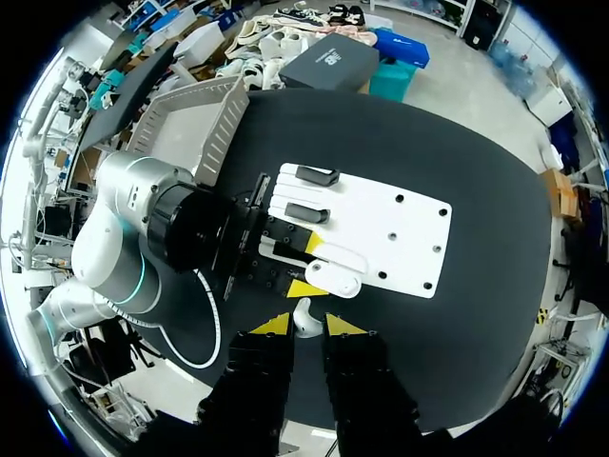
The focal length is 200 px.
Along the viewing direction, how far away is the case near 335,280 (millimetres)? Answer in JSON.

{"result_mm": 166}

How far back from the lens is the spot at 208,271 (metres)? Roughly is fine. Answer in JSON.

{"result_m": 0.35}

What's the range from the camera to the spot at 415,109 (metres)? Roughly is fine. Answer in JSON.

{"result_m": 0.29}

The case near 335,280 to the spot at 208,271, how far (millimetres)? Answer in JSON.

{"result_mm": 283}

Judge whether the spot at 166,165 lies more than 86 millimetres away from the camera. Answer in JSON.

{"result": true}

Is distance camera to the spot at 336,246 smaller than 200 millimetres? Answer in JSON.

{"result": true}

